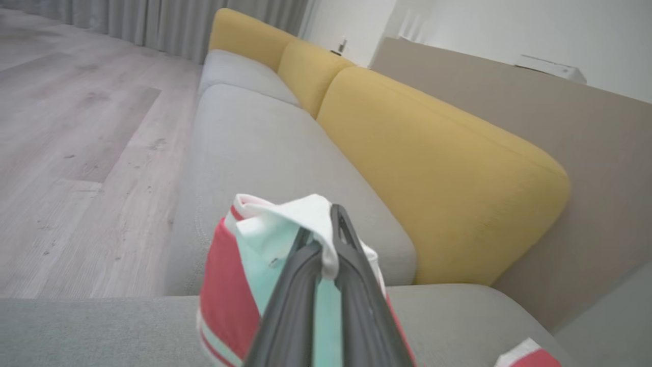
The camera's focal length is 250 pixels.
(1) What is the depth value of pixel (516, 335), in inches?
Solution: Looks like 18.1in.
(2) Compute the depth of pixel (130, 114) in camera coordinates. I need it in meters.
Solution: About 1.311m.
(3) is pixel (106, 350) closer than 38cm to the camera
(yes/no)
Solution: yes
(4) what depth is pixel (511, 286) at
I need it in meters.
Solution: Looks like 0.764m.
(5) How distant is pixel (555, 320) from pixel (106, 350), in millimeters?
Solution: About 976mm apart.
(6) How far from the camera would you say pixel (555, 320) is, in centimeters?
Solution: I'd estimate 66.3cm.
